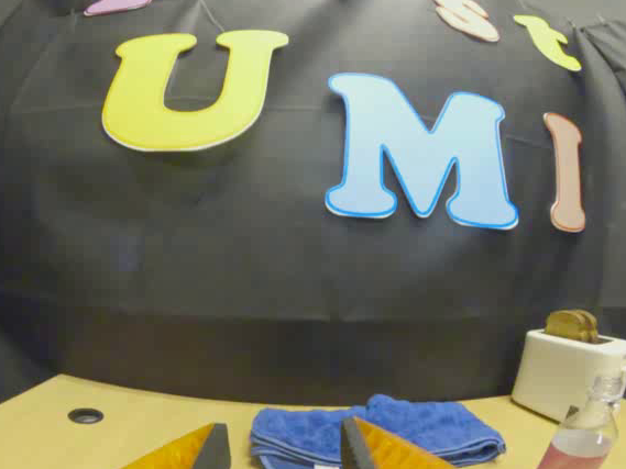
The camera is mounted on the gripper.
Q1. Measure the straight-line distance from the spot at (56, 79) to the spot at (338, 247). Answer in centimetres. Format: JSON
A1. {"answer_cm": 73.2}

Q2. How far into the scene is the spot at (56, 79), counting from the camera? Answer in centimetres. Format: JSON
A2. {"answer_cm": 55.0}

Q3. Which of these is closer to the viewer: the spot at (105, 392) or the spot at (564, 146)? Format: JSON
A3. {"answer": "spot at (105, 392)"}

